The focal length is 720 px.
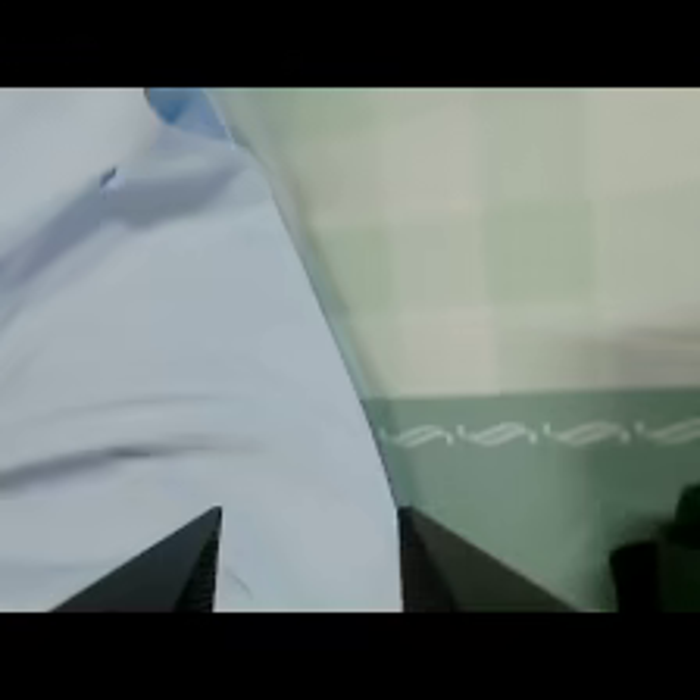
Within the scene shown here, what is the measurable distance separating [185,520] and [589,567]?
207mm

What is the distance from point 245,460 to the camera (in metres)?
0.373

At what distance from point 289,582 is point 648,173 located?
256 millimetres

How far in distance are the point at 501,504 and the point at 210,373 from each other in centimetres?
15.6

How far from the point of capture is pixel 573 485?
312 millimetres

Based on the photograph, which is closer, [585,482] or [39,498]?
[585,482]

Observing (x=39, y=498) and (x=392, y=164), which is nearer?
(x=392, y=164)

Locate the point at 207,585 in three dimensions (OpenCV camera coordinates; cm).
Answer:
(-2.4, 4.8, 17.6)

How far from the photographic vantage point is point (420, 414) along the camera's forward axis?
0.330 m

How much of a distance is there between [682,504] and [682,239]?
0.356 ft

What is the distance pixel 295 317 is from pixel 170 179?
89 mm

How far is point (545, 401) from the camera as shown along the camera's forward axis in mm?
308

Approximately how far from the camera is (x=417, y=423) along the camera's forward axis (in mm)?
332

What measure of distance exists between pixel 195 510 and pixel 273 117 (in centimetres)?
20.7

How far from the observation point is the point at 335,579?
371 millimetres

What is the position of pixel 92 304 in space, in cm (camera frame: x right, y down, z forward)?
(-11.3, -4.5, 38.3)

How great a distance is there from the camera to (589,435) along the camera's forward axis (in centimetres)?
30.5

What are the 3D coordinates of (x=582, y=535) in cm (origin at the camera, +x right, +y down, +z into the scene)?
(12.3, 6.5, 31.6)

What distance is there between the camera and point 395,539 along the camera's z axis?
35.2cm

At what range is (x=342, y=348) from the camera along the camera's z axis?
33.6cm
